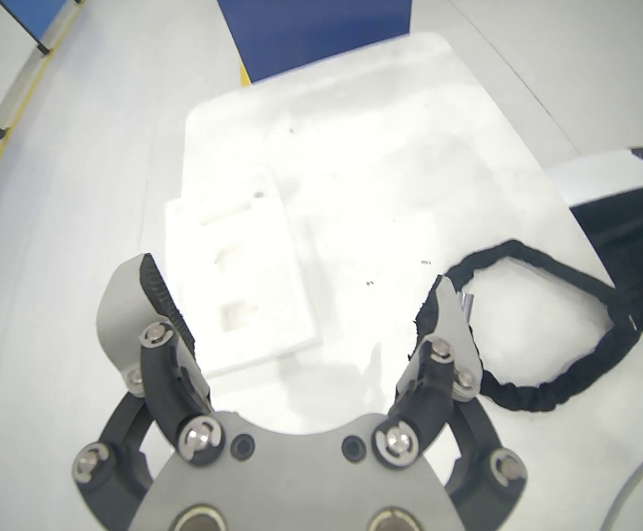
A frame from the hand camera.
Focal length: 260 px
The camera is separated from the spot at pixel [385, 39] by 588 millimetres.
The camera is separated from the spot at pixel [180, 111] by 1561 millimetres.
The camera is separated from the spot at pixel [489, 480] by 62 millimetres.
